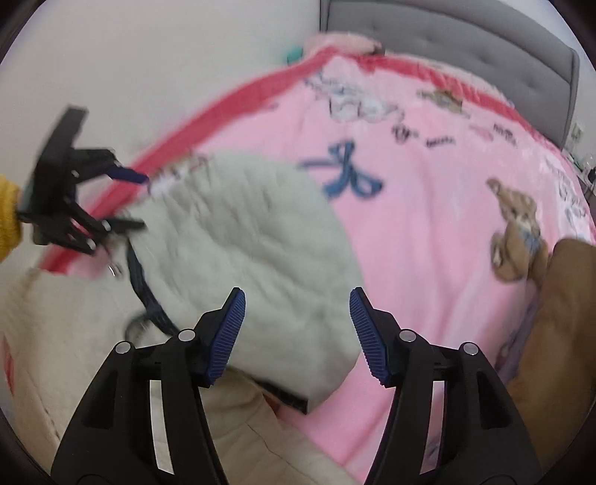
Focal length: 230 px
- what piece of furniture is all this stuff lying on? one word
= Bed
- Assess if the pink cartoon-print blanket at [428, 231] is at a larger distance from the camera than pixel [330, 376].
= Yes.
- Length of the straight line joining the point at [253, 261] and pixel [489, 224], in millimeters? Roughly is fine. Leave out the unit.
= 324
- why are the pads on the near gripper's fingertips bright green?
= They aren't green, the pads on the near fingertips are blue.
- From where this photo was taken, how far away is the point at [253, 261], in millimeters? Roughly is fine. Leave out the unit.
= 177
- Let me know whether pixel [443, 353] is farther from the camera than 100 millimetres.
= No.
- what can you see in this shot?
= Black gripper fingers with blue tips, another similar gripper at the left, some pale fabric items, a printed pink cover, a tan item at the right and a grey headboard.
